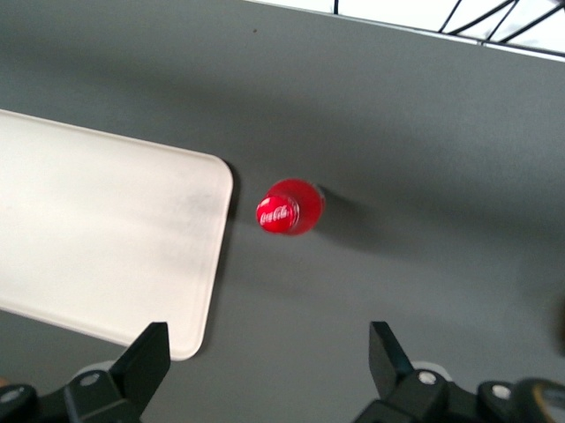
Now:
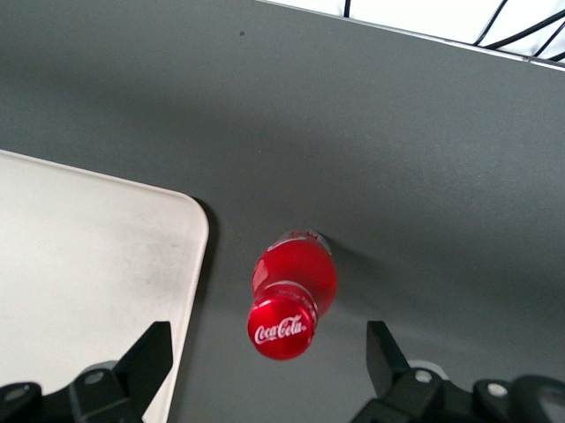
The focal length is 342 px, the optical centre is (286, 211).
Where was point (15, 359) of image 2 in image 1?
[94, 283]
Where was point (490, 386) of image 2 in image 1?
on the gripper
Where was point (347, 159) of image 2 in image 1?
[337, 126]
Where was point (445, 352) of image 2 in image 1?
[415, 274]
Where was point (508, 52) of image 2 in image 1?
[466, 37]
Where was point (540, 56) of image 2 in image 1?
[492, 39]
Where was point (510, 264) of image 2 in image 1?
[466, 206]
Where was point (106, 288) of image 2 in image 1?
[157, 229]
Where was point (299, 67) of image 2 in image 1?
[300, 55]
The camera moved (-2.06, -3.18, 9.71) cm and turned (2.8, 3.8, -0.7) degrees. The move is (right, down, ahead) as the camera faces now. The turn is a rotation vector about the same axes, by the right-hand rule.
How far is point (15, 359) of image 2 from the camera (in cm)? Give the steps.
Same point in image 1: (94, 283)
Lens distortion: small
With the camera's turn undone = (94, 283) rotated by (-2.8, -3.8, 0.7) degrees = (59, 301)
Parallax in y = 301 − 359 = -58 px
Pixels from centre = 301 − 211 = 90 px
Depth = (focal length × move down − pixels from centre × move ahead) / parallax = (342 × (-3.18) − 90 × 9.71) / (-58) = (-1087.56 − 873.9) / (-58) = -1961.46 / (-58) = 33.8 cm
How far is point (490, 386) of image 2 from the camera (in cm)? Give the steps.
Same point in image 1: it moves with the camera, so can't triangulate
Depth ≈ 9.0 cm
